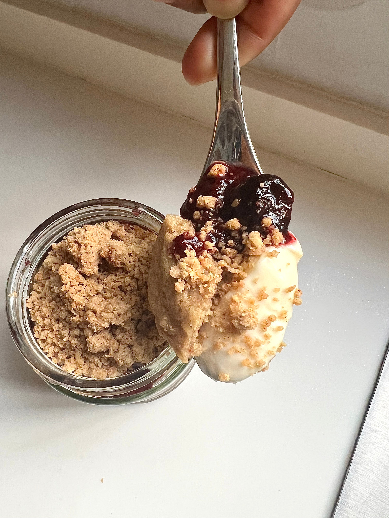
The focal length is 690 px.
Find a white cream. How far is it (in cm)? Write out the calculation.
Location: (263, 308)
Edge pixels: (217, 380), (297, 241)
Size in pixels = sqrt((297 - 217)^2 + (380 - 241)^2) = 160 px
Physical size: about 5.4 cm
Distance from the camera = focal length * physical size / size in pixels = 690 * 5.4 / 160 = 23.3 cm
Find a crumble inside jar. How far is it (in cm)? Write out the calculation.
Location: (96, 302)
Edge pixels: (92, 376), (101, 223)
Size in pixels = sqrt((101 - 92)^2 + (376 - 223)^2) = 153 px
Physical size: about 5.8 cm
Distance from the camera = focal length * physical size / size in pixels = 690 * 5.8 / 153 = 26.2 cm
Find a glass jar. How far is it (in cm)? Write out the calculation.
Location: (23, 325)
Edge pixels: (54, 215), (116, 403)
Size in pixels = sqrt((116 - 54)^2 + (403 - 215)^2) = 198 px
Physical size: about 7.6 cm
Distance from the camera = focal length * physical size / size in pixels = 690 * 7.6 / 198 = 26.5 cm
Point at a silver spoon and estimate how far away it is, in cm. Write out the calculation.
Location: (231, 105)
Edge pixels: (224, 19), (234, 162)
Size in pixels = sqrt((234 - 224)^2 + (162 - 19)^2) = 143 px
Physical size: about 5.7 cm
Distance from the camera = focal length * physical size / size in pixels = 690 * 5.7 / 143 = 27.5 cm
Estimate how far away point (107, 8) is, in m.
0.32
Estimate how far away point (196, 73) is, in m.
0.28
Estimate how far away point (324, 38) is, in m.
0.29
